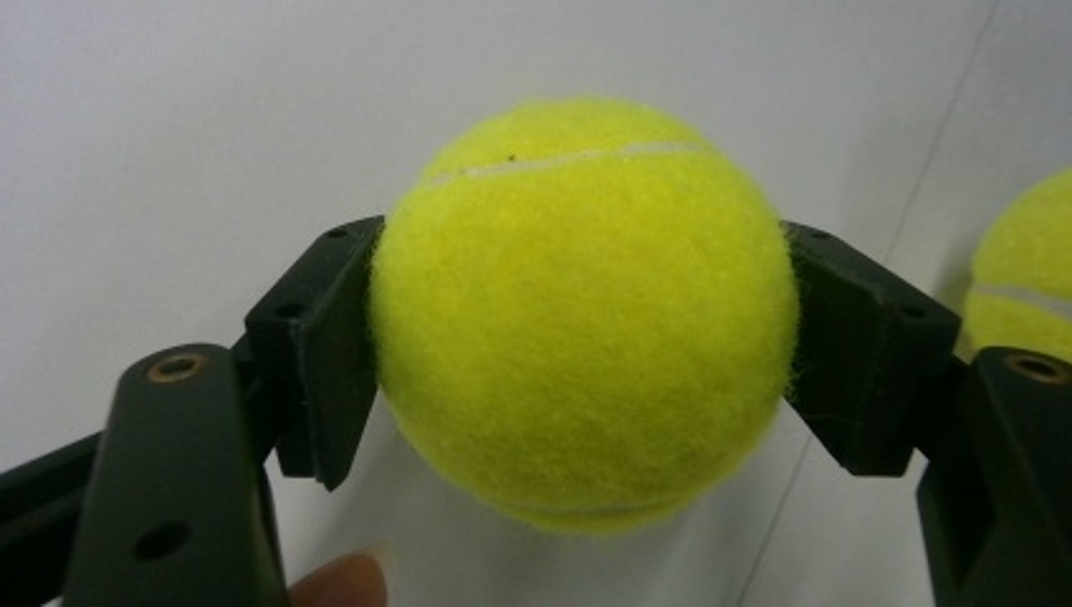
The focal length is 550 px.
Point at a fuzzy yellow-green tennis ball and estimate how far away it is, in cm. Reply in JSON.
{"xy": [585, 292], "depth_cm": 6.5}
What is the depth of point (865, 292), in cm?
7.3
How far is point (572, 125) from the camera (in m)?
0.075
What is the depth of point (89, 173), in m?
0.124
